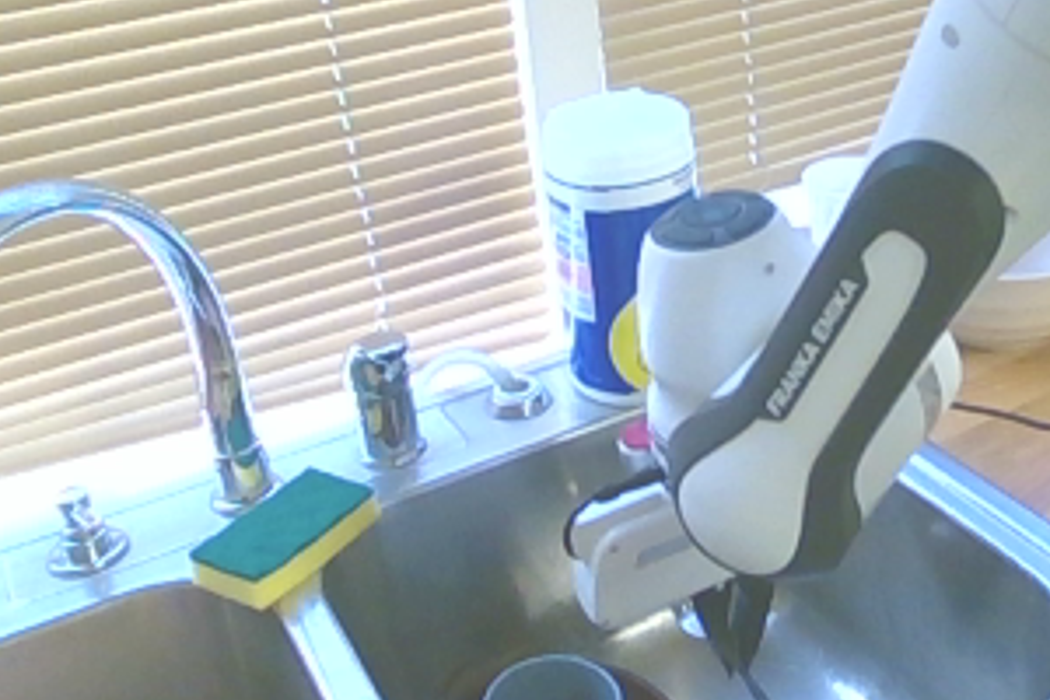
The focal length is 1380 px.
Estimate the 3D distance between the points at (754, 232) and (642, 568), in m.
0.227
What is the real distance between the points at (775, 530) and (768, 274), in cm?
13.9
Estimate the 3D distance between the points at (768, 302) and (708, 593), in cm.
23.6
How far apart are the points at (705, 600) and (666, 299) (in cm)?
23.7
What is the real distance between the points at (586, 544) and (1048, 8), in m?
0.435
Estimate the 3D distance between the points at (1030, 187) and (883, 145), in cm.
6.1
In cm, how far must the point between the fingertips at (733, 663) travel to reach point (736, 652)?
2.6
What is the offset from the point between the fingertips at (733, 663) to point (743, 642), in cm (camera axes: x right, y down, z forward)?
0.6, -2.1, -2.3
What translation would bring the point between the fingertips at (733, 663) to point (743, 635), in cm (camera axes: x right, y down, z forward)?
0.6, -2.7, -2.6
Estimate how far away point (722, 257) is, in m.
0.708
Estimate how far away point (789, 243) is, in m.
0.724
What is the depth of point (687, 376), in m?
0.740
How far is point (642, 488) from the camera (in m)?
0.796
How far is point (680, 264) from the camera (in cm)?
71.5
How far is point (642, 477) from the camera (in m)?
0.797
